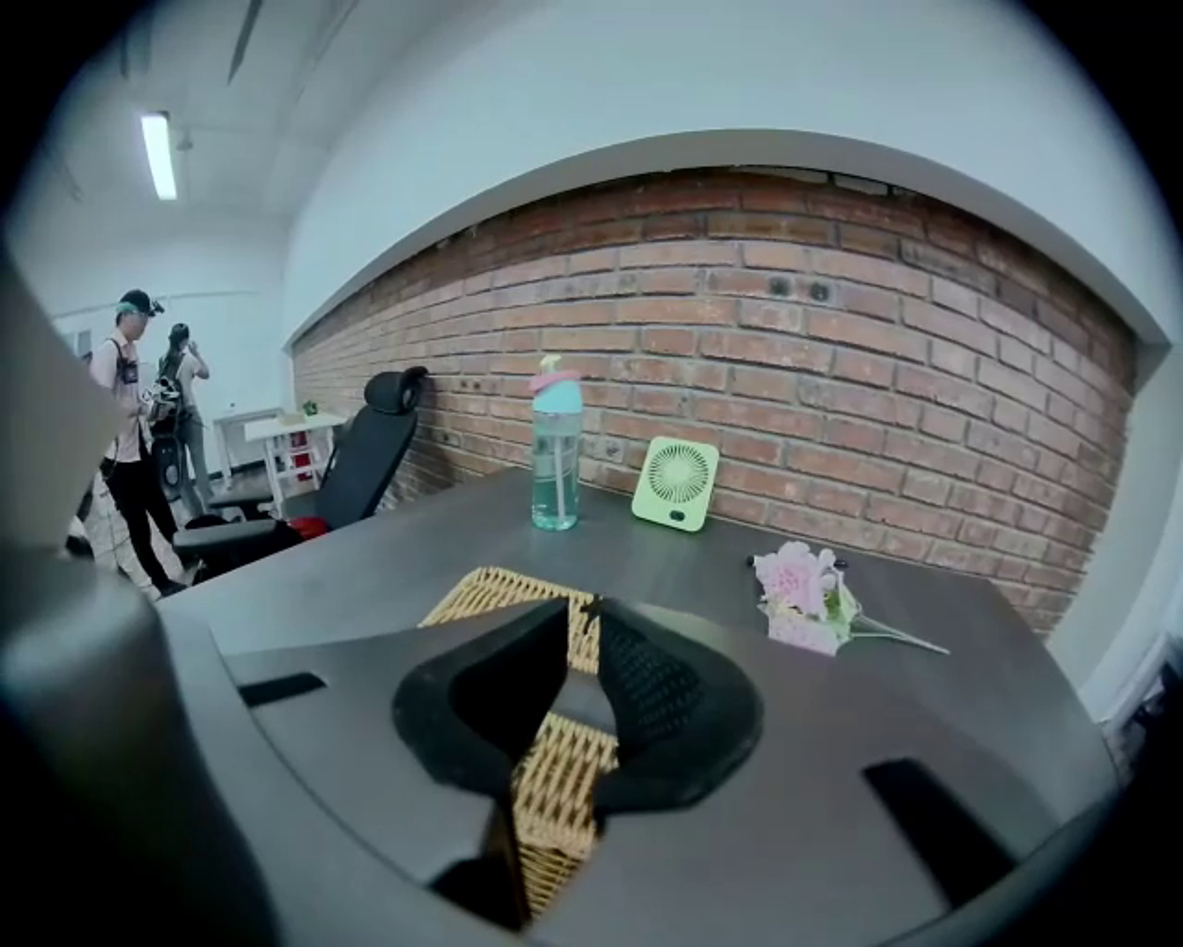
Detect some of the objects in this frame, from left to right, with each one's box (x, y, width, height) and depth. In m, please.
clear water bottle: [531, 355, 51, 176], 0.392 m
green portable fan: [632, 437, 87, 96], 0.499 m
pink artificial flower: [754, 542, 72, 76], 0.262 m

